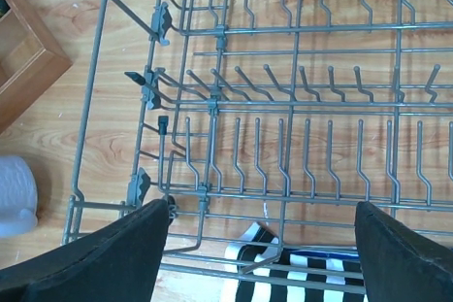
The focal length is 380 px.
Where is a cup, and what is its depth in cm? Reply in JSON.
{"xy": [2, 184], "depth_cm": 44.2}
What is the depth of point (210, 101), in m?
0.42
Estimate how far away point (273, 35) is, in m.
0.46
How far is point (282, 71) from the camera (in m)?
0.45
